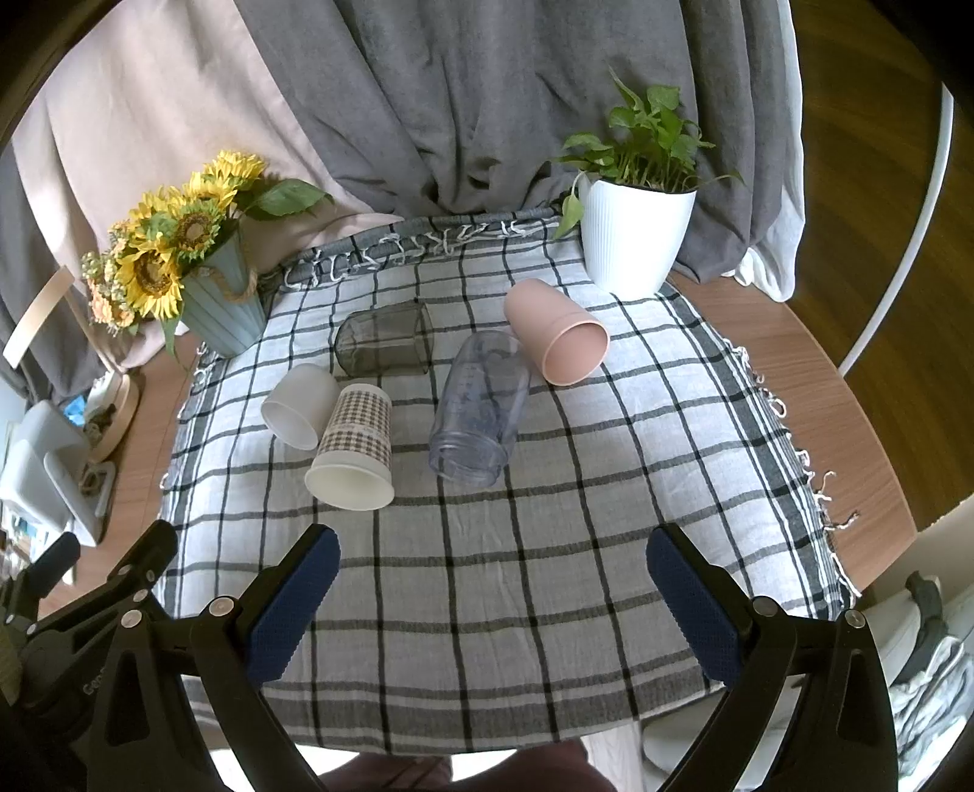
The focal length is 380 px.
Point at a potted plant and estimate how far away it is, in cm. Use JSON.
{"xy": [637, 190], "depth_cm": 30.7}
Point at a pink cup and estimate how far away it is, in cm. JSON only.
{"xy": [546, 314], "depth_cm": 33.4}
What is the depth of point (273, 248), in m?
0.470
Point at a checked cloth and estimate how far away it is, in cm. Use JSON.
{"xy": [505, 614], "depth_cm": 25.0}
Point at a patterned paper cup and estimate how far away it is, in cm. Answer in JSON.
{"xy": [350, 474], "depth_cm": 26.4}
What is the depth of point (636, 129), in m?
0.280
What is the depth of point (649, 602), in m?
0.242
